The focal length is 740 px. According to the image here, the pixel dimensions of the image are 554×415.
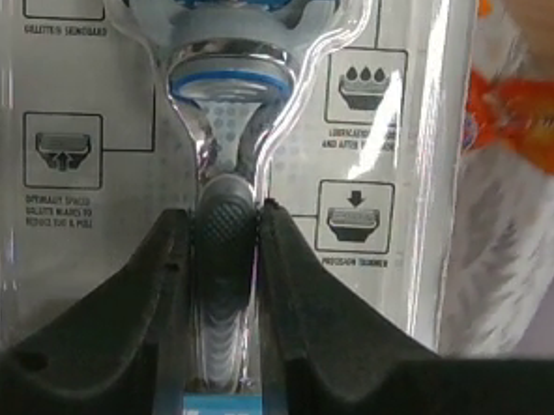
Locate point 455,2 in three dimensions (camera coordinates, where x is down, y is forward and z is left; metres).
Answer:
(-0.041, 0.144, -0.035)

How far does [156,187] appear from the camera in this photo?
0.148 metres

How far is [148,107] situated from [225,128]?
0.018 meters

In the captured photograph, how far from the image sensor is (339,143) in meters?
0.150

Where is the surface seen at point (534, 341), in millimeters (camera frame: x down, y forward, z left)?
(125, 730, -244)

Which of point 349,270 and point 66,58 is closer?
point 66,58

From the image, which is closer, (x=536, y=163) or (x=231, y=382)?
(x=231, y=382)

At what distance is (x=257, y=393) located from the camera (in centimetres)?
14.7

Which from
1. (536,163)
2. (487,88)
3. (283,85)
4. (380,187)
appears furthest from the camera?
(536,163)

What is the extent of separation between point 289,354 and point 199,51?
0.067 metres

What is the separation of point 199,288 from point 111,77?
44 millimetres

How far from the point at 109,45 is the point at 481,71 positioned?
1.372 ft

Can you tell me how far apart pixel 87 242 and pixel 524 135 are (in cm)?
41.8

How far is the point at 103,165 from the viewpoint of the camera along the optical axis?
145 mm

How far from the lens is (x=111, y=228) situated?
0.492 feet

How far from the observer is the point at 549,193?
2.163 feet

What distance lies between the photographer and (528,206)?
64.0cm

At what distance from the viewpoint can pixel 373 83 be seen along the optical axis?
0.147m

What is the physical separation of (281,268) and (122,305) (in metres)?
0.026

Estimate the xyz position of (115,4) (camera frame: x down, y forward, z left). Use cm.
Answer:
(-3.8, 13.4, 3.0)

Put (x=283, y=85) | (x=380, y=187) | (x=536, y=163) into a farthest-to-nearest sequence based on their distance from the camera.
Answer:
(x=536, y=163)
(x=380, y=187)
(x=283, y=85)

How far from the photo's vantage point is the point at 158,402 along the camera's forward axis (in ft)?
0.249
